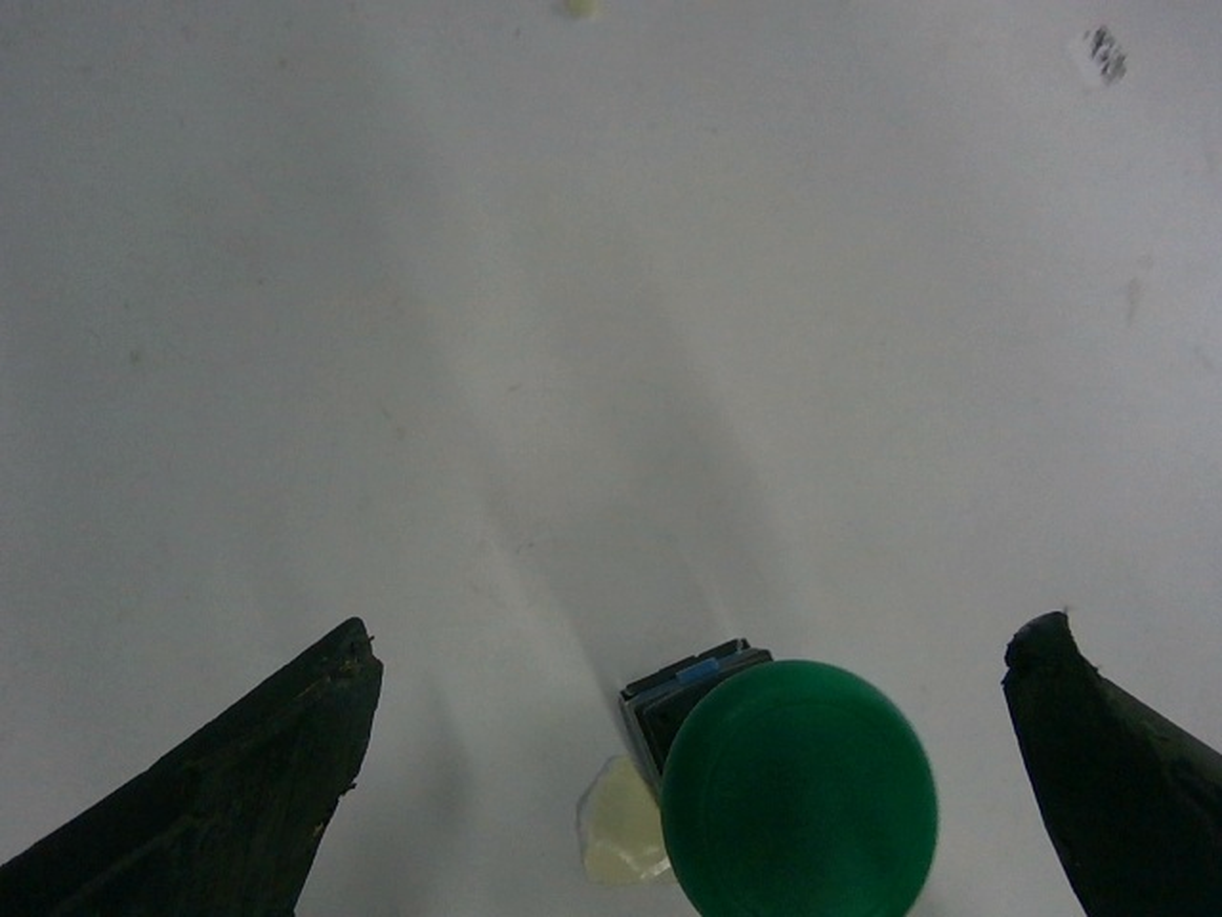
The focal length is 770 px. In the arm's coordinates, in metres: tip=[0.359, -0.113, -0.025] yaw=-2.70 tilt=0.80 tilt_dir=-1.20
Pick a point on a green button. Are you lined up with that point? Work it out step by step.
Green button: pixel (799, 791)
Going straight down, the gripper lands at: (641, 662)
Offset right in the image ≈ 0.014 m
Offset up in the image ≈ -0.018 m
Image right, in the arm's axes = (cos(yaw), sin(yaw)) = (cos(-2.70), sin(-2.70)) = (-0.904, -0.427)
Image up, in the arm's axes = (-sin(yaw), cos(yaw)) = (0.427, -0.904)
Move = offset right × image right + offset up × image up = 0.014 × (-0.904, -0.427) + (-0.018) × (0.427, -0.904) = (-0.020, 0.010) m
New position = tip + move = (0.359, -0.113) + (-0.020, 0.010) = (0.339, -0.103) m
Distance to move = √((-0.020)² + 0.010²) = 0.022 m
Lined up (within 0.02 m)? 0.022 ≥ 0.02, so no
